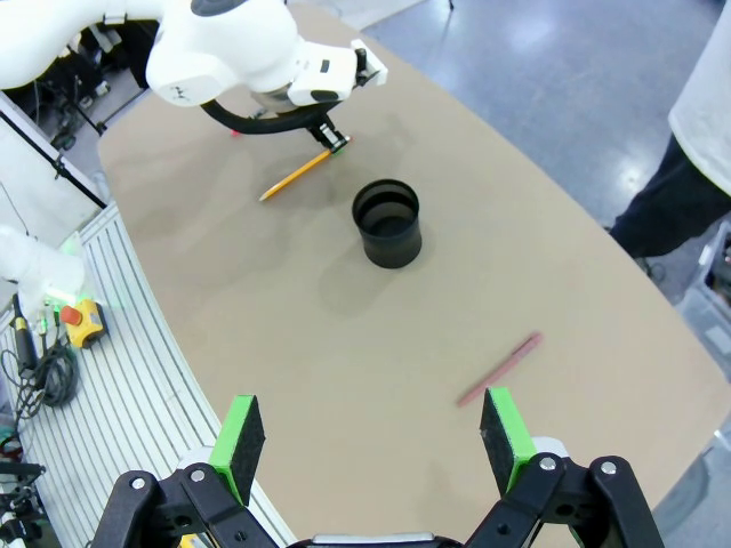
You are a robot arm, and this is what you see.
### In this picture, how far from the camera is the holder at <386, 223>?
about 55.9 centimetres

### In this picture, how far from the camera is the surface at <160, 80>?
about 36.4 centimetres

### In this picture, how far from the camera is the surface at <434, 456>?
about 47.9 centimetres

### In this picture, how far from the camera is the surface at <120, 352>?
about 75.5 centimetres

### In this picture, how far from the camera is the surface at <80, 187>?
about 105.3 centimetres

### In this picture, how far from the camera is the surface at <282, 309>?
about 57.7 centimetres

